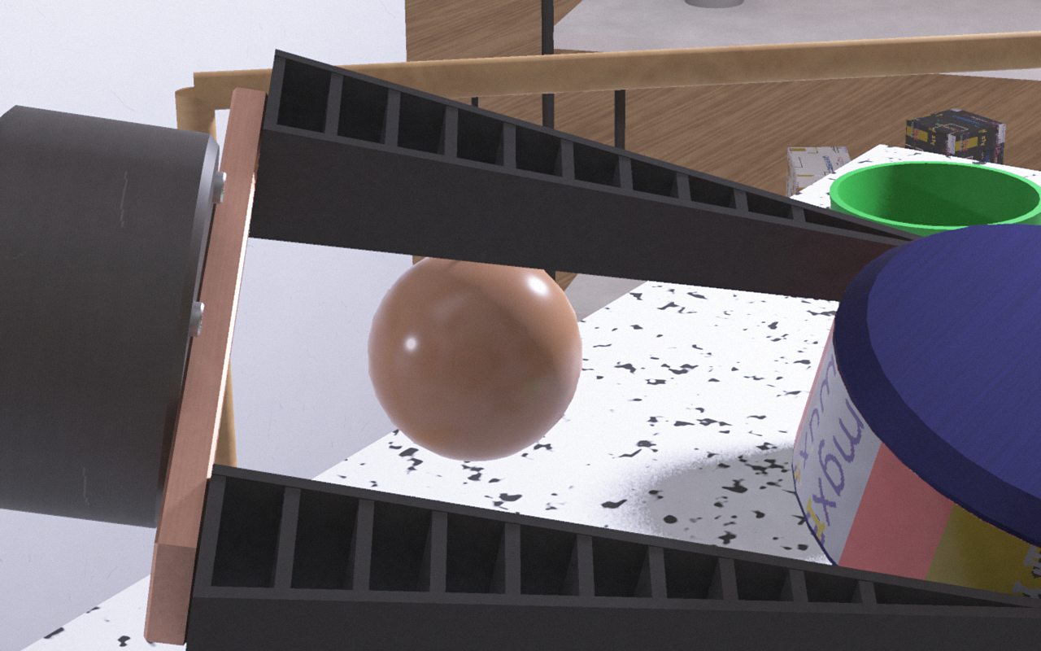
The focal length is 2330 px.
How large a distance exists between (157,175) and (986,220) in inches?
24.16

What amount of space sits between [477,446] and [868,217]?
0.29 metres

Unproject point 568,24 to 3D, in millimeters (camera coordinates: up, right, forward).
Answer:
(308, 50, 2388)

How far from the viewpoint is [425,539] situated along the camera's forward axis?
1.055ft

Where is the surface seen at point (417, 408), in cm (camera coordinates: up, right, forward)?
(-2.1, -2.6, 59.4)

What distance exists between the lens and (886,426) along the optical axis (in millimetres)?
344

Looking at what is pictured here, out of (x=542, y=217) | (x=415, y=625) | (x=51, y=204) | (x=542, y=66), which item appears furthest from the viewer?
(x=542, y=66)

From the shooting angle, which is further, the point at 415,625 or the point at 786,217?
the point at 786,217

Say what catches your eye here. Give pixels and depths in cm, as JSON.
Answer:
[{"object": "ball", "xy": [474, 357], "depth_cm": 58.6}]

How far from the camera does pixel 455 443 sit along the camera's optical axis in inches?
23.57

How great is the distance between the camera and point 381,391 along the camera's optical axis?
23.75 inches

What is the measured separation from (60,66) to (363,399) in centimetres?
37.1

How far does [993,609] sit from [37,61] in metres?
0.94

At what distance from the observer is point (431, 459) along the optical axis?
2.999 feet

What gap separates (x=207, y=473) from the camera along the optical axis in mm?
317

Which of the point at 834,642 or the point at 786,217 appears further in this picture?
the point at 786,217

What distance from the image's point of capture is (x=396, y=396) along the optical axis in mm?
597

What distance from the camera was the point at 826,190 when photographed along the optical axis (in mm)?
1216
